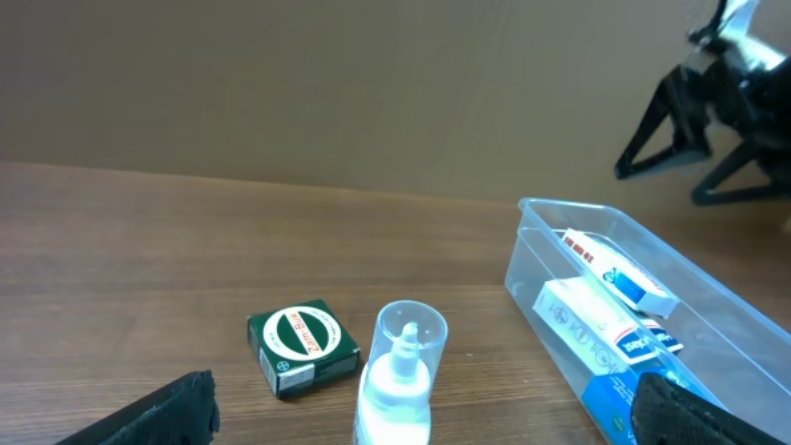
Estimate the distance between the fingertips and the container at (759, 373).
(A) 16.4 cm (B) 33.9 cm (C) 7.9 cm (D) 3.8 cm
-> (B) 33.9 cm
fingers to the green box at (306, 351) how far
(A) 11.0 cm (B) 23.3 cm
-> (B) 23.3 cm
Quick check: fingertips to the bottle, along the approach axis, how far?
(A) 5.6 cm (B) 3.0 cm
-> (A) 5.6 cm
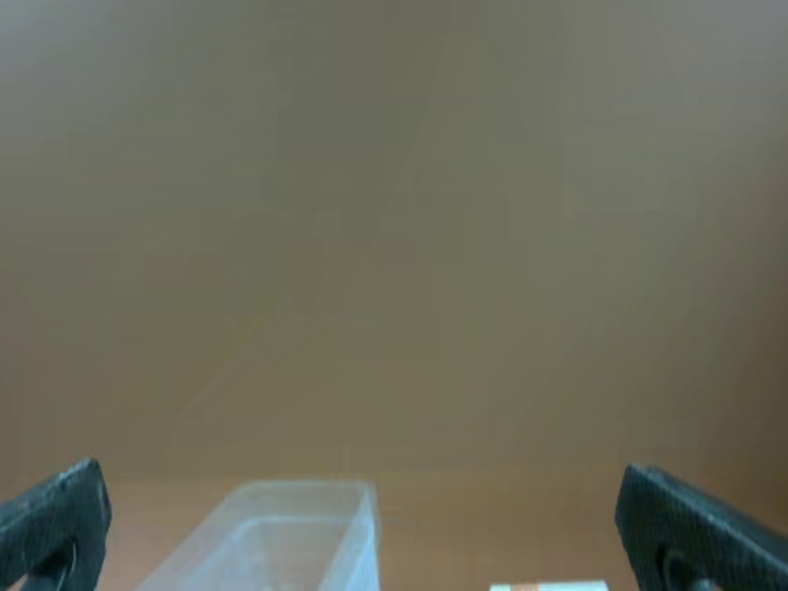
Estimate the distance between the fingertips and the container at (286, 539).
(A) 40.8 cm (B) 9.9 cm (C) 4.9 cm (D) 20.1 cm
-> (A) 40.8 cm
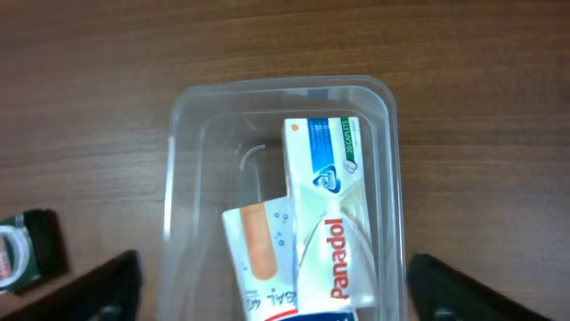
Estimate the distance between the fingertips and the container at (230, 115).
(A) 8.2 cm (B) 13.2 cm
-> (B) 13.2 cm
